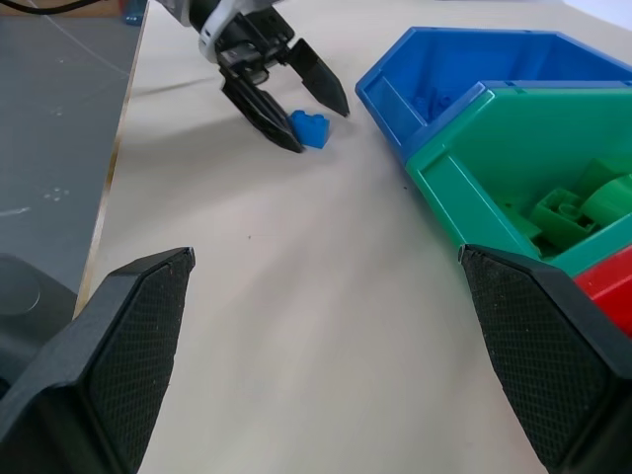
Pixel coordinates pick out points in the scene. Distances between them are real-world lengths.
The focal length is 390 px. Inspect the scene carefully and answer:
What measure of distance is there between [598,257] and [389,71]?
221 mm

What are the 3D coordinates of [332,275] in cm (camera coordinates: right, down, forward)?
(1.2, 2.2, 21.6)

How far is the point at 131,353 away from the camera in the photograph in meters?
0.066

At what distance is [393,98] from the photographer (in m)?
0.284

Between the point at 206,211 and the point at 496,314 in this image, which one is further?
the point at 206,211

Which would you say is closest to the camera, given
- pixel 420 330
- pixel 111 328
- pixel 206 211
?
pixel 111 328

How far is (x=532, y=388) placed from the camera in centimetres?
7.2

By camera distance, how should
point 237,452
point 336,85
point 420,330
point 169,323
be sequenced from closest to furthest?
point 169,323 → point 237,452 → point 420,330 → point 336,85

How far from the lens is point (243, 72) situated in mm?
294

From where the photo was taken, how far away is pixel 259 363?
0.176 m

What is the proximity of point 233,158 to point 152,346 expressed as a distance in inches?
9.30

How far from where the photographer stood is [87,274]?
0.202 meters

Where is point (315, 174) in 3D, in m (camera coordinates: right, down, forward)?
(0.004, -0.045, 0.286)

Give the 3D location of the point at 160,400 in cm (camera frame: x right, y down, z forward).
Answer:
(-3.0, 3.3, 7.8)

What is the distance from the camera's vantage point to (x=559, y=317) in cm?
6.5

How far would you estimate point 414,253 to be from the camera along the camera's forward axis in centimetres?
23.0

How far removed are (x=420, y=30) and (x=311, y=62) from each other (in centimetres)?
9.1

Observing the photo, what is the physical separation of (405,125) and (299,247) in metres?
0.112

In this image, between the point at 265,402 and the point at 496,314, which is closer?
the point at 496,314

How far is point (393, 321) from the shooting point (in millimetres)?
196

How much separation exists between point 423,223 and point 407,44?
0.490 ft

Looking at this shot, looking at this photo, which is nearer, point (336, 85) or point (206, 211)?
point (206, 211)

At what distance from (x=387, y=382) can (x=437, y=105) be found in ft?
0.827
